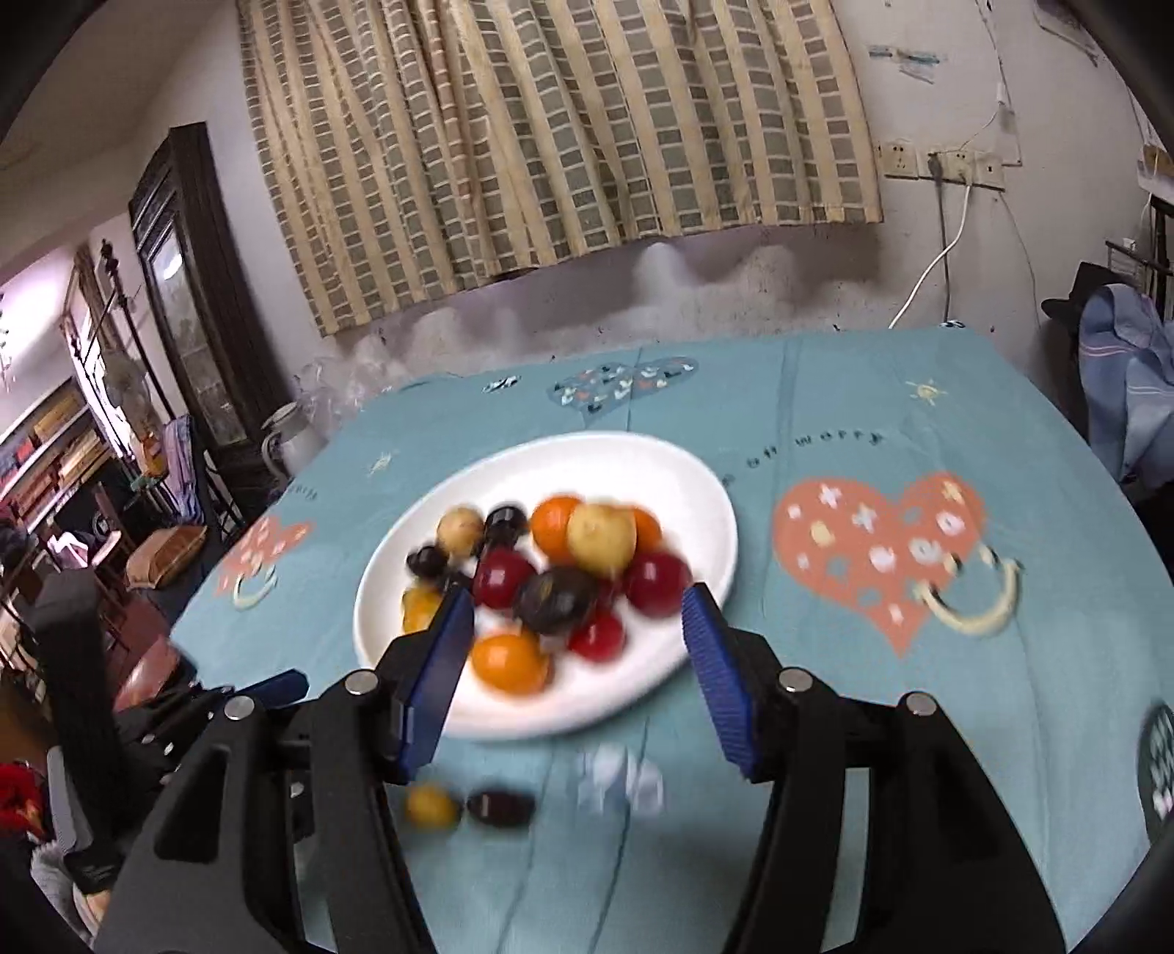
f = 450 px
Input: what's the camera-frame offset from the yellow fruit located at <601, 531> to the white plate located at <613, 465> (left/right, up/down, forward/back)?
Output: right: 1.5 centimeters, up: 3.7 centimeters, forward: 12.9 centimeters
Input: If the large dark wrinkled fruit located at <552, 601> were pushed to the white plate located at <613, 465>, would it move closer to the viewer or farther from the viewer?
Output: farther
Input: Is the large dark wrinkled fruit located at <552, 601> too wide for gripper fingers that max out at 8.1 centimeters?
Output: no
